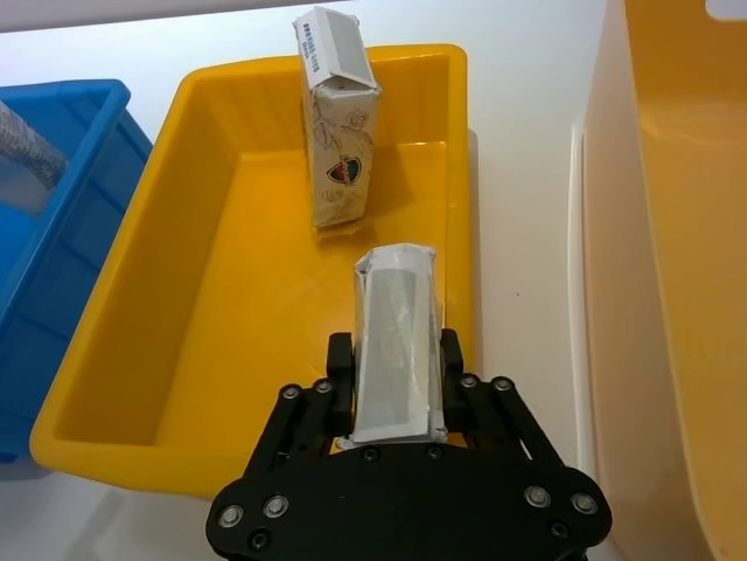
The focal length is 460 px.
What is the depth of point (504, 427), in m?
0.139
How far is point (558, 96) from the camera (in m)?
0.329
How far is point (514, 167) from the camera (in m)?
0.305
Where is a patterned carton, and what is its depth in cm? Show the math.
Location: (343, 150)
Endpoints: (305, 118), (375, 111)
Span in pixels = sqrt((375 - 305)**2 + (118 - 111)**2) = 70 px
Physical span ~ 3.4 cm
Distance from the camera = focal length * physical span / span in pixels = 460 * 3.4 / 70 = 22.3 cm
